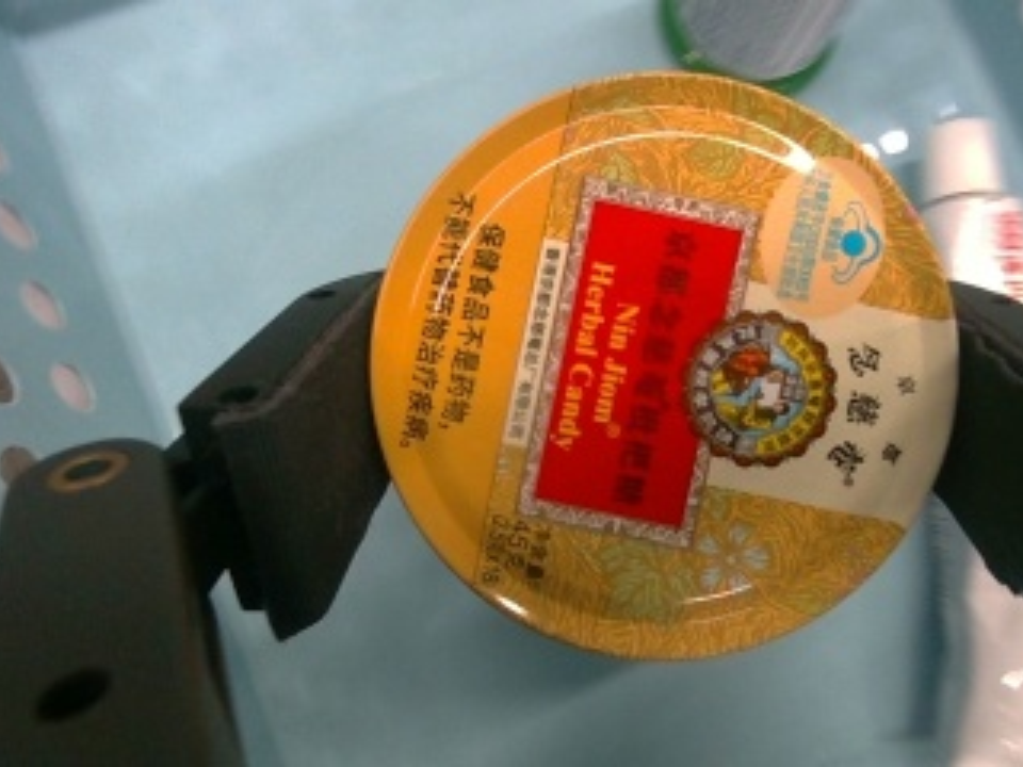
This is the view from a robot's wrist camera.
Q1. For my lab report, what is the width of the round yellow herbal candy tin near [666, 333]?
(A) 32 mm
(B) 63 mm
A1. (B)

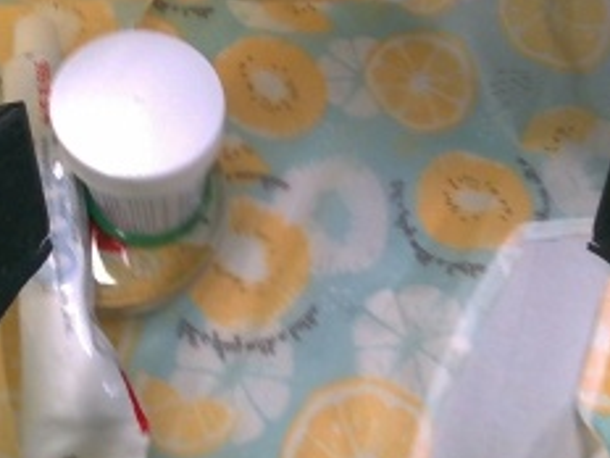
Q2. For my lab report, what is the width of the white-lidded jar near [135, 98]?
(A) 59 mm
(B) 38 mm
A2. (B)

